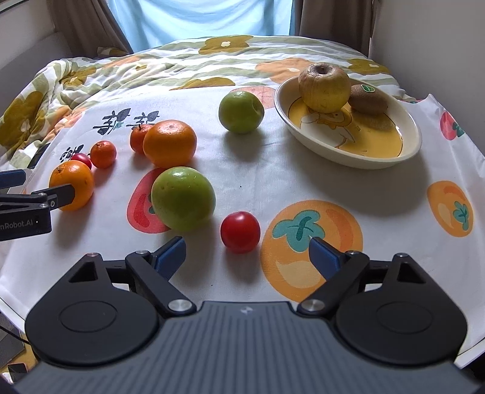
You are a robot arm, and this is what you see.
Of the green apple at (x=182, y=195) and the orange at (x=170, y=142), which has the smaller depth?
The green apple.

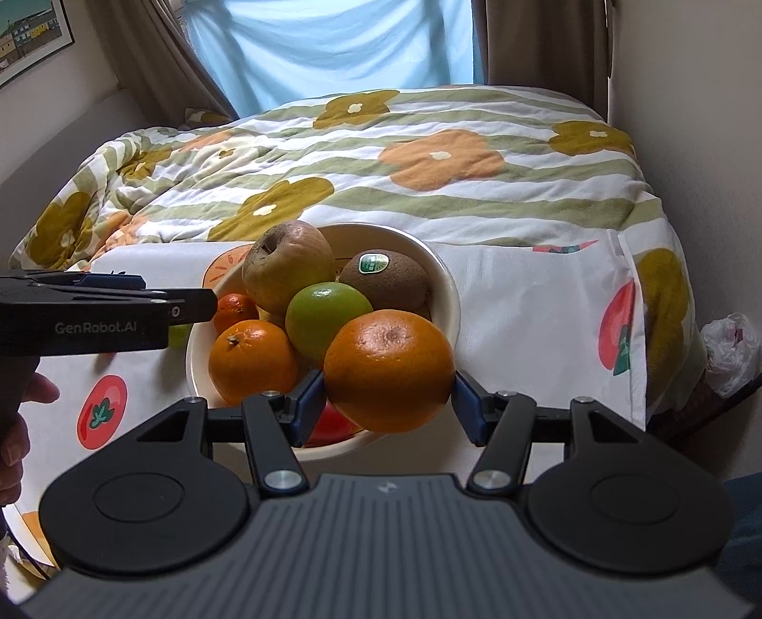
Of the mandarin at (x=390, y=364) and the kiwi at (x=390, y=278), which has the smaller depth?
The mandarin.

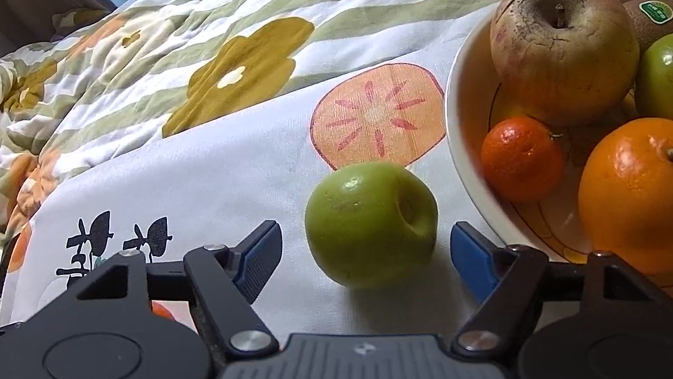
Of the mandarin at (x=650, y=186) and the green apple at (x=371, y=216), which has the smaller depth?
The mandarin.

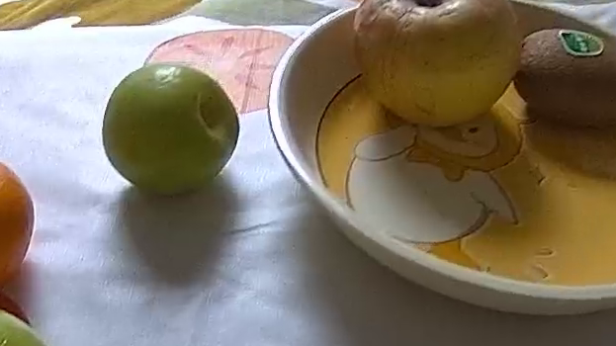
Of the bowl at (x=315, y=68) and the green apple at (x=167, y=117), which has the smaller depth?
The green apple.

